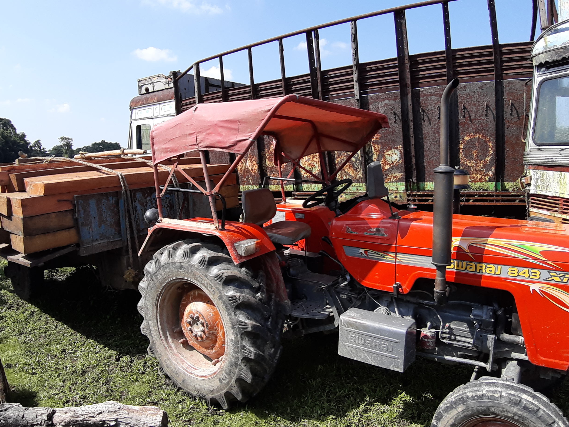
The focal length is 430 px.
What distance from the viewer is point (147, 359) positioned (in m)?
3.57

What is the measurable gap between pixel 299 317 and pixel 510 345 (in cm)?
128

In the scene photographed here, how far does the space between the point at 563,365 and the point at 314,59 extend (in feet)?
15.6

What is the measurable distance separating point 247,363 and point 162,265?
3.18 ft

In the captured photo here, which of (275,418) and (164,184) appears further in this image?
(164,184)

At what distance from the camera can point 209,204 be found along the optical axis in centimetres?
458

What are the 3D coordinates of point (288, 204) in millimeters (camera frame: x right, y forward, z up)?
(33, 4106, 84)

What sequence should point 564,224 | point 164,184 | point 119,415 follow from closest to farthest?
1. point 119,415
2. point 564,224
3. point 164,184

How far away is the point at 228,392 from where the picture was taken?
2846 mm

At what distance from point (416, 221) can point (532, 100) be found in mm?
2278

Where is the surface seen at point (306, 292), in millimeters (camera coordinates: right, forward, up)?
(159, 3251, -595)

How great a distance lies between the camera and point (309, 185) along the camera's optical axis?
247 inches

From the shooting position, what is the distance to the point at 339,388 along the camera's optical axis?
3.12 meters

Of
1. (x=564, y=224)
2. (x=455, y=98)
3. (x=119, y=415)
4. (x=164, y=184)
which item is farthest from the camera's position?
(x=455, y=98)

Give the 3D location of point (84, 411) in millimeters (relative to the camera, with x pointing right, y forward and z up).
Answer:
(-1187, 2461, -1174)

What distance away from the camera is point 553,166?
154 inches

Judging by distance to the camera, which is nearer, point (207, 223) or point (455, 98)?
point (207, 223)

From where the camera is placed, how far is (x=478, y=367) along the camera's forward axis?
2.66 meters

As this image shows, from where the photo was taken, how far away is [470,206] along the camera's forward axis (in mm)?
5416

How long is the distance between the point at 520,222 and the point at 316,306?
145cm

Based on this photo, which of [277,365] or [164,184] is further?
[164,184]

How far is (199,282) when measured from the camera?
2.93 metres

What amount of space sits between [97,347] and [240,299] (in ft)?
6.23
